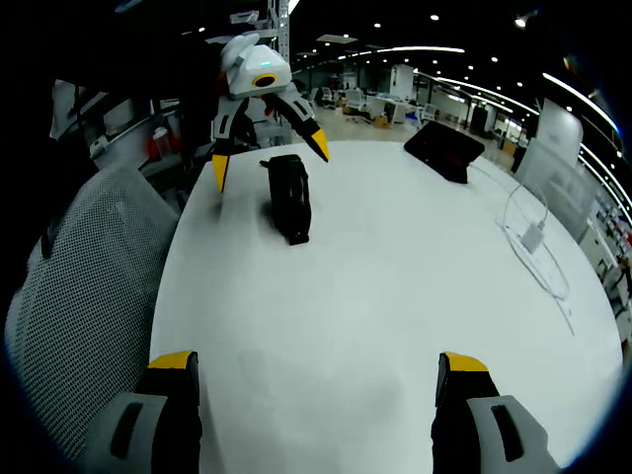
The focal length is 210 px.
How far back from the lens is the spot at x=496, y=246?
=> It's about 25.9 centimetres away.
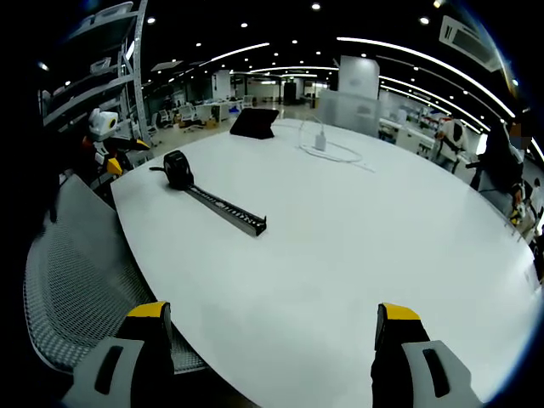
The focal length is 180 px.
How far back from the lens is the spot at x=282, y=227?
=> It's about 28.8 centimetres away.
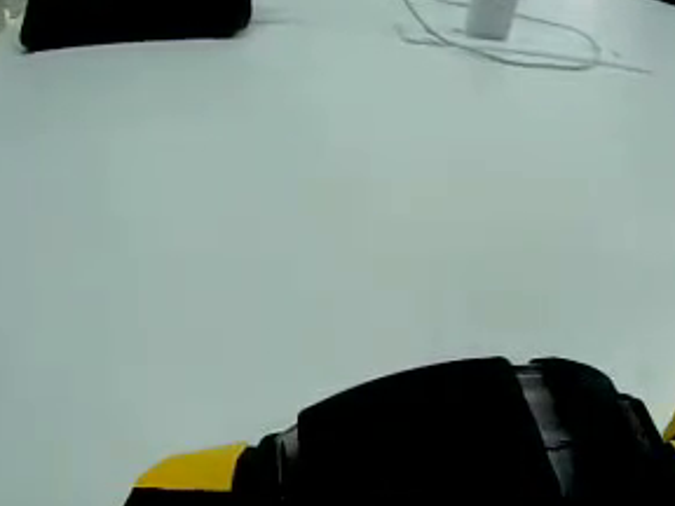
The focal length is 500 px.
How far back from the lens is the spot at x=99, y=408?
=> It's about 16.2 centimetres away.
